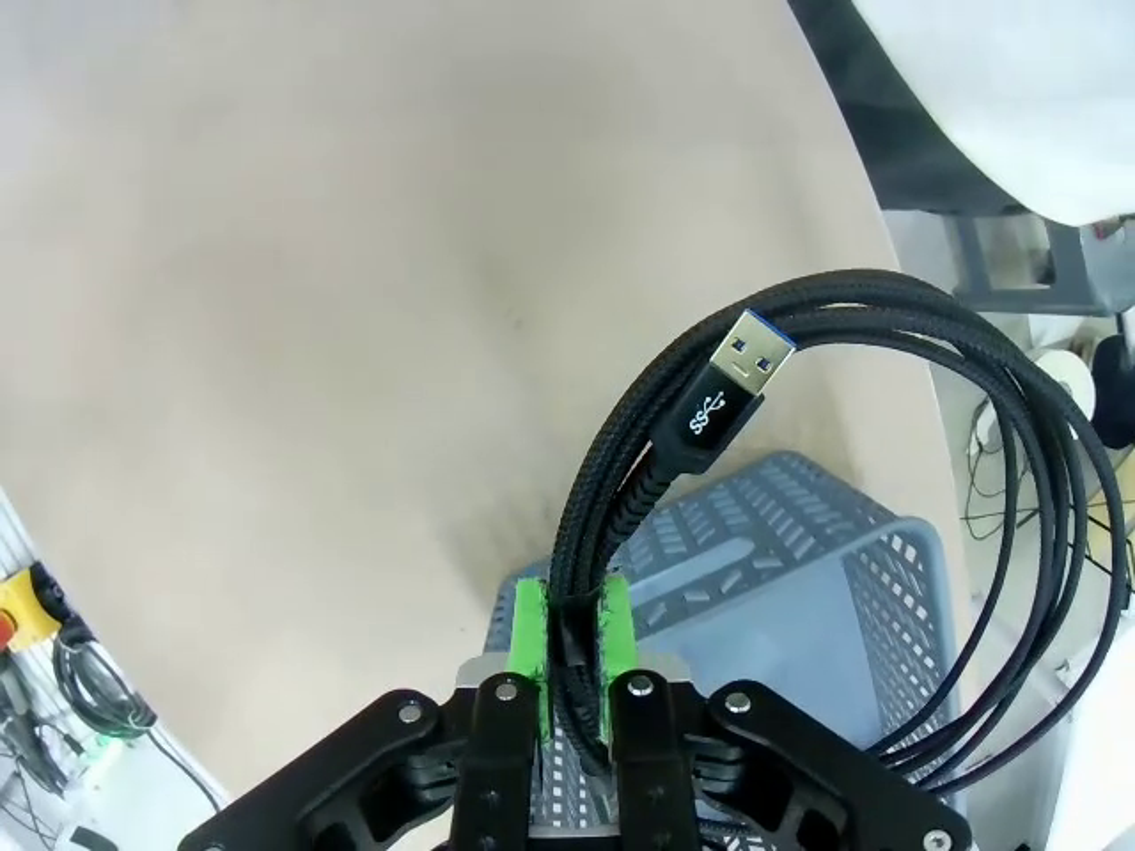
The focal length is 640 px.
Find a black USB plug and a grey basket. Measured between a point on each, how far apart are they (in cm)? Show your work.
Black USB plug: at (722, 394), depth ≈ 11.4 cm
Grey basket: at (777, 550), depth ≈ 25.3 cm
Difference across the image ≈ 8.0 cm
Depth difference = 25.3 - 11.4 = 13.9 cm
Straight-line distance = sqrt(difference across the image^2 + depth difference^2) = sqrt(8.0^2 + 13.9^2) = 16.0 cm
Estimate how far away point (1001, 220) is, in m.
1.089
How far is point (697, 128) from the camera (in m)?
0.295
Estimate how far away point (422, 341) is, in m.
0.322
